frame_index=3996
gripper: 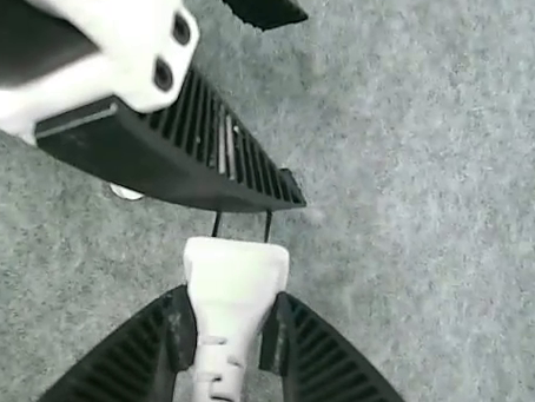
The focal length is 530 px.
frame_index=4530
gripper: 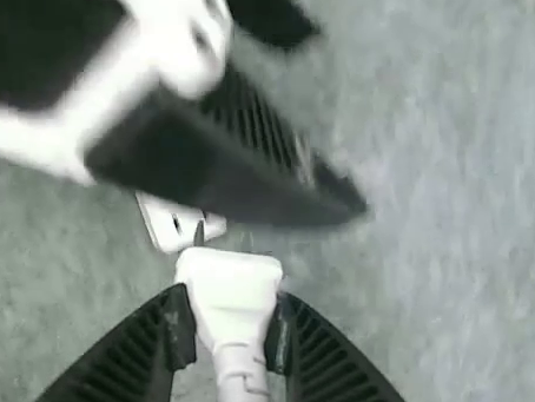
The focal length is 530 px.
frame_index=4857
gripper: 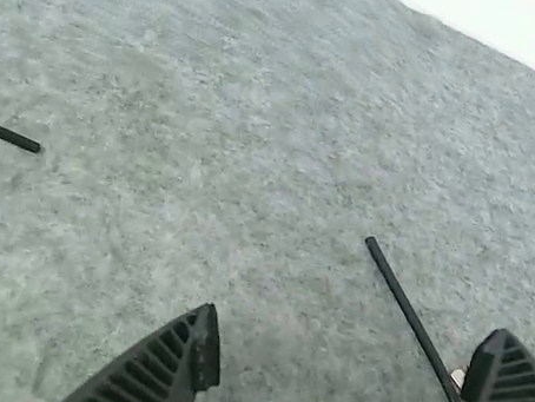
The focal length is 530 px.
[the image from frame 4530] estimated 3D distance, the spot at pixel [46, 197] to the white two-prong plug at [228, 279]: 0.115 m
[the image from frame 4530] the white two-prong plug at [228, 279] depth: 0.124 m
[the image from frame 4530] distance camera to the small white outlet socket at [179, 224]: 0.207 m
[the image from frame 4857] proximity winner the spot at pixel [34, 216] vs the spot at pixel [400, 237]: The spot at pixel [34, 216]
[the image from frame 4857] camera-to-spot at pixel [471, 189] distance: 0.316 m
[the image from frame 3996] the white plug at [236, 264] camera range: 0.117 m
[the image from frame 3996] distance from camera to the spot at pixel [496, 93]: 0.265 m
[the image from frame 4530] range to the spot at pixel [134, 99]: 0.083 m
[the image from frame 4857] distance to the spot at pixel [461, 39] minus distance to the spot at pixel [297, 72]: 0.098 m
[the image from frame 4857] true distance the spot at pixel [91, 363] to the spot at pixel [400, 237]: 0.163 m
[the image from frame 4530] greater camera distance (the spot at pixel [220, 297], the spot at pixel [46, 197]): The spot at pixel [46, 197]
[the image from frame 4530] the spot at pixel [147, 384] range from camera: 0.095 m
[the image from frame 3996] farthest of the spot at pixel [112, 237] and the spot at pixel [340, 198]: The spot at pixel [340, 198]
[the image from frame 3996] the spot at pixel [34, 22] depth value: 0.074 m
